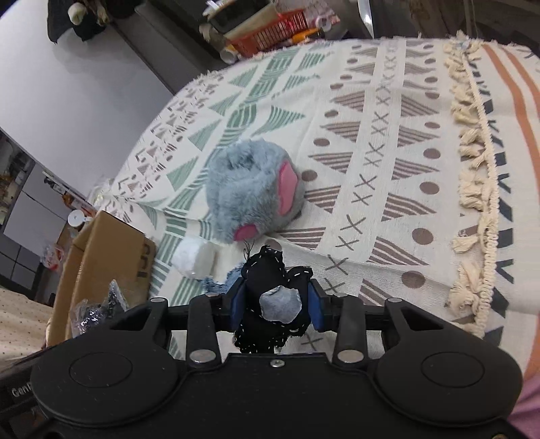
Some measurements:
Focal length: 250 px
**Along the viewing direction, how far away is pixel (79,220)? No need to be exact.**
Looking through the camera, pixel (79,220) is about 1.21m away.

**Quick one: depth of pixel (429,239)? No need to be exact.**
Seen from the camera, pixel (429,239) lies at a depth of 0.17m.

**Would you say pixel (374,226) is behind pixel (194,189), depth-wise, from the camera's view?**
No

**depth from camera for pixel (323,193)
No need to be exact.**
The estimated depth of pixel (323,193) from the camera is 0.24m.

